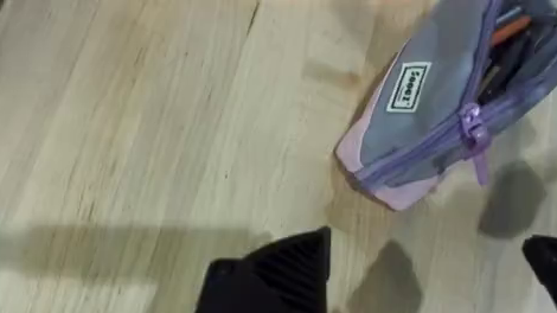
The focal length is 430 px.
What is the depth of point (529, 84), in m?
0.278
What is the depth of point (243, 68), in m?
0.309
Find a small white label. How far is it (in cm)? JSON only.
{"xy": [404, 98], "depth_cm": 28.9}
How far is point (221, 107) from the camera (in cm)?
29.9
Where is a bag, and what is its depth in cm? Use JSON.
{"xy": [460, 88], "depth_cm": 26.3}
